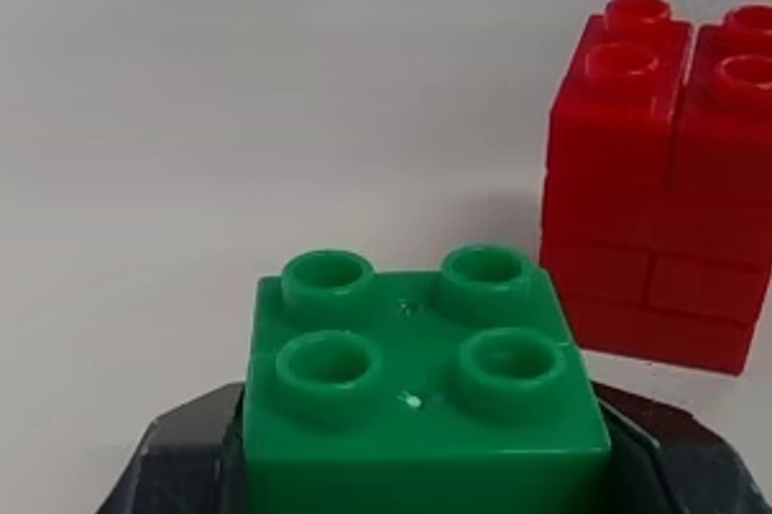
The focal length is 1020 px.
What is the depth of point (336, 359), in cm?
8.8
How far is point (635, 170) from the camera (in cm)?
12.3
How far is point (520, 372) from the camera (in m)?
0.089
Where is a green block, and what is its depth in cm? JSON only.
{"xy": [425, 479], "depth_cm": 8.1}
